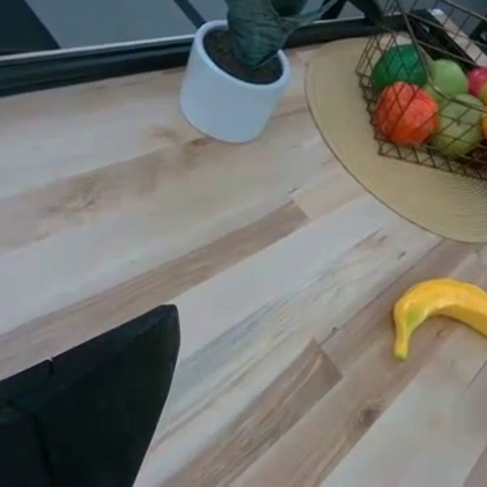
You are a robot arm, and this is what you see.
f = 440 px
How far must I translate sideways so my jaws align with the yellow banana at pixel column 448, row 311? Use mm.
133 right
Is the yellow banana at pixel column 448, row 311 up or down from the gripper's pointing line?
down
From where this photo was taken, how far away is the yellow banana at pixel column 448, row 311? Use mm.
436
